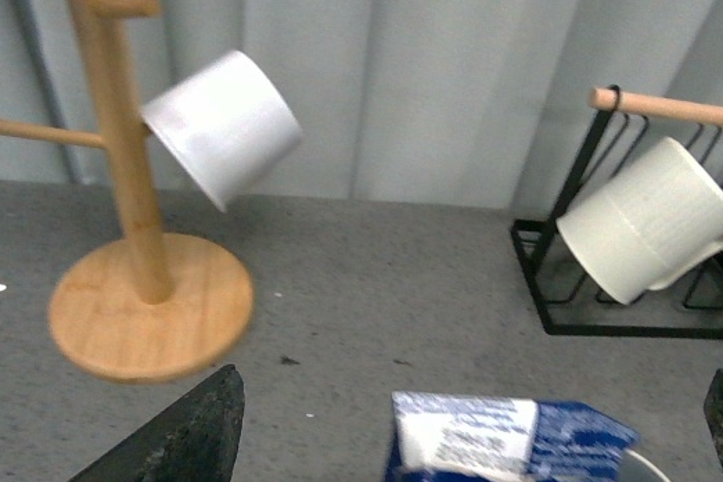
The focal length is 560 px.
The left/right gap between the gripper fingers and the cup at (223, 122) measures 11.6 cm left.
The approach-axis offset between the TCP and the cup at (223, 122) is 22.4 cm.
